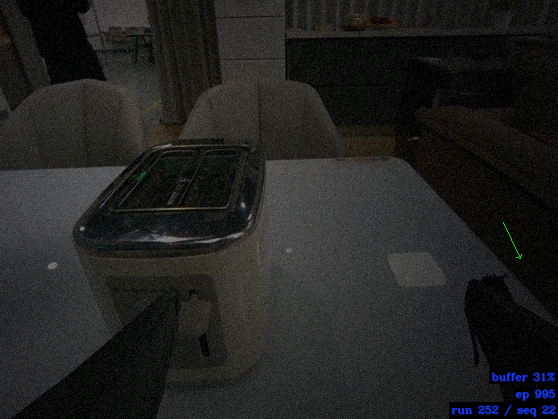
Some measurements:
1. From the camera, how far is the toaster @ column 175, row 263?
about 24.9 cm
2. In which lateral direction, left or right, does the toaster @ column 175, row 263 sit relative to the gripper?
left
